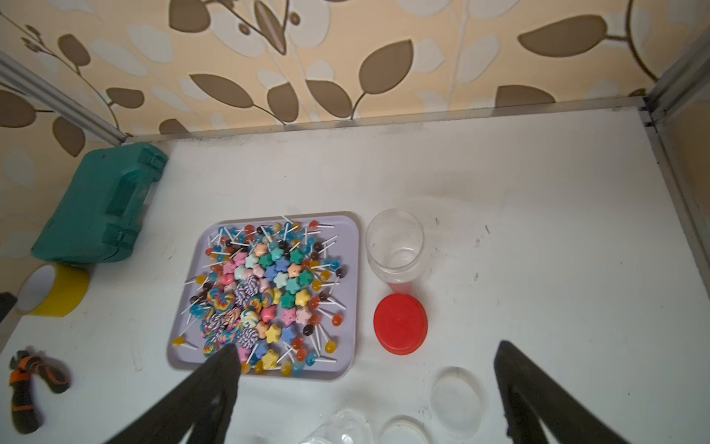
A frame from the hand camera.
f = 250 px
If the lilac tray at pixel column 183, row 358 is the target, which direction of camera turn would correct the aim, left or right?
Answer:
Left
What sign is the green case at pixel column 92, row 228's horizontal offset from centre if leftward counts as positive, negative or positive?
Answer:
Positive
